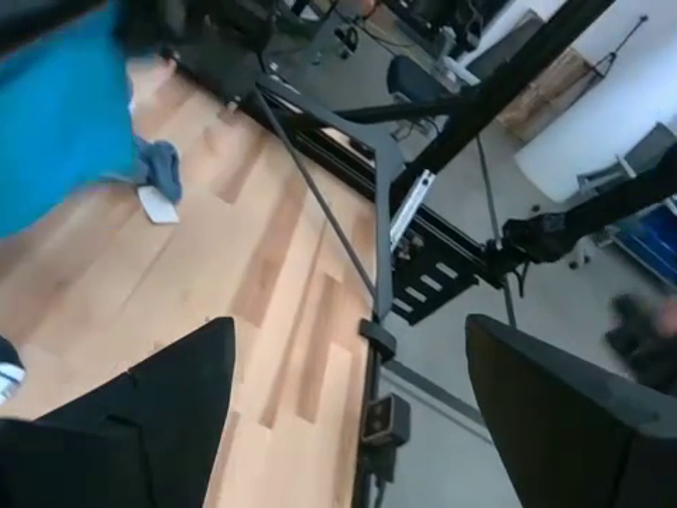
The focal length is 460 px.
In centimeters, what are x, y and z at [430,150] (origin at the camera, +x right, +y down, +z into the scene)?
(14.6, -16.5, 73.7)

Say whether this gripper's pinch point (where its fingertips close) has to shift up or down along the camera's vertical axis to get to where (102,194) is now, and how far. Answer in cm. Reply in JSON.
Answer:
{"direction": "up", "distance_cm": 8.4}

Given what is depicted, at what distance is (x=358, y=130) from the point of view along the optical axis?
29.24 inches

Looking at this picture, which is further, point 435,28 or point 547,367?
point 435,28

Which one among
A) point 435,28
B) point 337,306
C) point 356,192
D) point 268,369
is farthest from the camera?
point 435,28

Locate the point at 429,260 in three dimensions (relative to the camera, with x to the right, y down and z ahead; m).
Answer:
(0.178, 0.013, 0.910)

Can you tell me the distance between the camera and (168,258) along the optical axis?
47.9cm

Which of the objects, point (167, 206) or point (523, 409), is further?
point (167, 206)

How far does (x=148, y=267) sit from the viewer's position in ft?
1.501

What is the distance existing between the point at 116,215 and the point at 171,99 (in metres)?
0.257

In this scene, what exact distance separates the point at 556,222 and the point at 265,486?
62.5cm

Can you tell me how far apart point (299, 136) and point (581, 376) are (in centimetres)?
74.0

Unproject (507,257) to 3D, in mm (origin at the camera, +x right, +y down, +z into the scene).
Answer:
(321, 7, 891)

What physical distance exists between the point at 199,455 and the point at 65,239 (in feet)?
1.360

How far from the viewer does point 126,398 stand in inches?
2.50

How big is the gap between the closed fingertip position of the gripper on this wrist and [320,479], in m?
0.381

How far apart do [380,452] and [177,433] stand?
1.435 ft

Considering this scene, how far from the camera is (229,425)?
1.347 feet

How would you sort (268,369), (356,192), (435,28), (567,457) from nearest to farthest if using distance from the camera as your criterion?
(567,457), (268,369), (356,192), (435,28)

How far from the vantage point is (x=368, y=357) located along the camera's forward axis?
1.898 feet

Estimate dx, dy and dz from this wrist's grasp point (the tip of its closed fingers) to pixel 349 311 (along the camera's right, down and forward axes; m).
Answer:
(0.009, 0.056, 0.501)

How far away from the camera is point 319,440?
46.0 centimetres

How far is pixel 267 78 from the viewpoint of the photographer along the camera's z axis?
29.35 inches

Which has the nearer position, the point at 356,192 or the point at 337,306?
the point at 337,306

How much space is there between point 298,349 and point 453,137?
1.359 feet

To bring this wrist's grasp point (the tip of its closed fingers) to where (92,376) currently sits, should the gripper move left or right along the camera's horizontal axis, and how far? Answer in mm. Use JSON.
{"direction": "left", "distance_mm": 206}

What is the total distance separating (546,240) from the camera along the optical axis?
79.2cm
